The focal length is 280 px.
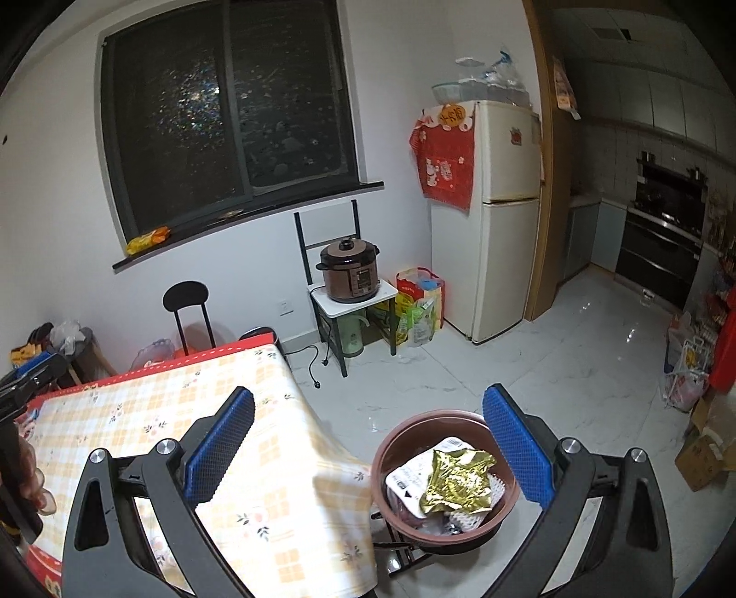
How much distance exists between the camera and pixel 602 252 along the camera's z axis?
2.107 metres

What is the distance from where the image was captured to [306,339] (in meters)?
1.801

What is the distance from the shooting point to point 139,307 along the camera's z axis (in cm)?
118.2

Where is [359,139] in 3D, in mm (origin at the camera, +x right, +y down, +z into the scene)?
(-44, -961, 1438)

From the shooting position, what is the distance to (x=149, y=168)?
1.024m

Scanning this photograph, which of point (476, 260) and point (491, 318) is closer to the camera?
point (476, 260)

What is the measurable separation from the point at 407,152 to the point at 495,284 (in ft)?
3.083

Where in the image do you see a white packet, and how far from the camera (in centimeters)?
(410, 483), 41.0 centimeters

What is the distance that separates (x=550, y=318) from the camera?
1762 millimetres

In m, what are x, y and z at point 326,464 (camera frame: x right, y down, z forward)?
(-0.060, 0.241, 0.380)

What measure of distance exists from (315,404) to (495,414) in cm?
143.5

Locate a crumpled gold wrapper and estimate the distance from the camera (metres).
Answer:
(460,479), 0.393 metres

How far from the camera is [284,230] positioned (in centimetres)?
144.3

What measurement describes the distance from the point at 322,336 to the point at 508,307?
120.8 cm

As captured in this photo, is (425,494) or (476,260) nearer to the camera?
(425,494)

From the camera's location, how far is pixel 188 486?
5.7 centimetres

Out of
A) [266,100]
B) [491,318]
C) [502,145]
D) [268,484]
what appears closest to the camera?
[268,484]

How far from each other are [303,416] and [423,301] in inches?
49.91

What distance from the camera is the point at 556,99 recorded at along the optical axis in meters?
0.999
